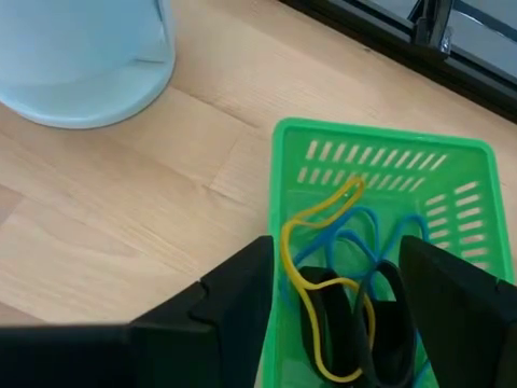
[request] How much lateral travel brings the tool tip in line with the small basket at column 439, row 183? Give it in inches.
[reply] Around 2.6 in to the right.
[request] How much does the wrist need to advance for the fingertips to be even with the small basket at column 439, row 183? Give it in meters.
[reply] 0.095 m along the approach axis.
